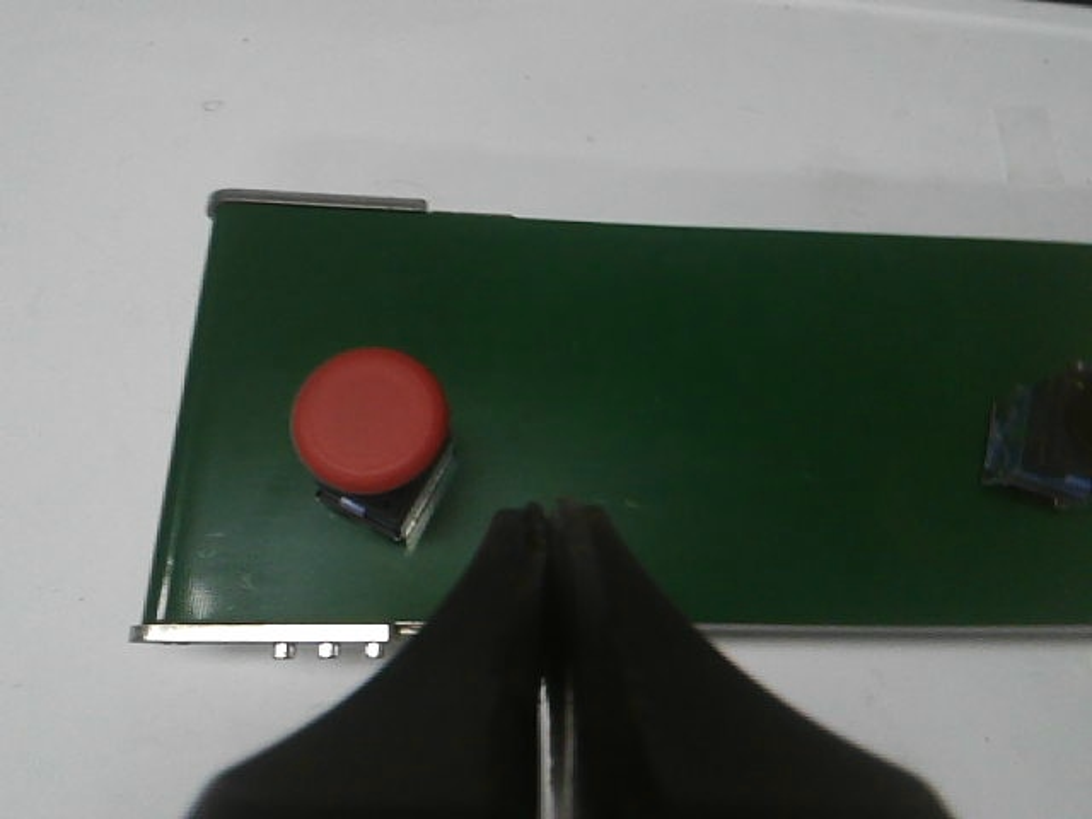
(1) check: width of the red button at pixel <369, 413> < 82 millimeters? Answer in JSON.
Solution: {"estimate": true}
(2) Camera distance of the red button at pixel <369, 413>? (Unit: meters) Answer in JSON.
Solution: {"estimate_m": 0.222}
